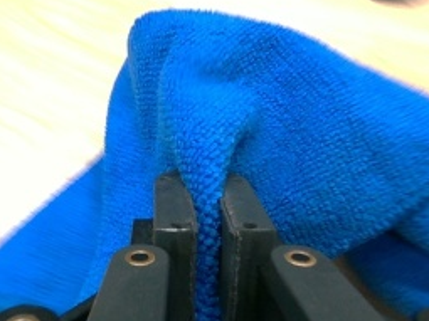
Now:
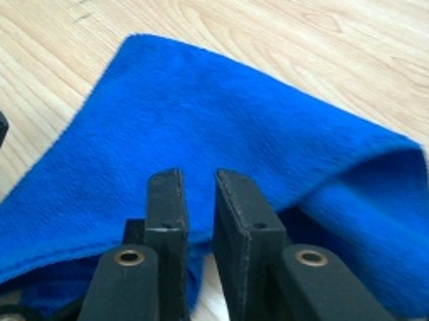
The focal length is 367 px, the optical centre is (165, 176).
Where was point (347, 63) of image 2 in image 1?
[83, 3]
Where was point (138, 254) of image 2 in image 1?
on the gripper
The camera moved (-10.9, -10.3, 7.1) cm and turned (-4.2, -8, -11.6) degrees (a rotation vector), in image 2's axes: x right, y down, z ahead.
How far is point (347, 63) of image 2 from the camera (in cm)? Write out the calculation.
Match in image 1: (83, 3)
Lens distortion: small
Corrected for the turn = (83, 3) rotated by (4.2, 8, 11.6) degrees = (173, -36)
Shift in x = 173 - 347 = -174 px
Pixels from centre = 173 - 165 = 8 px
Depth = (focal length · move right - pixels from centre · move ahead) / shift = (367 · (-10.9) - 8 · 7.1) / (-174) = (-4000.3 - 56.8) / (-174) = -4057.1 / (-174) = 23.3 cm
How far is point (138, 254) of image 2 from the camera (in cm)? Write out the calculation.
Match in image 1: it moves with the camera, so can't triangulate
Depth by eye ≈ 7.1 cm
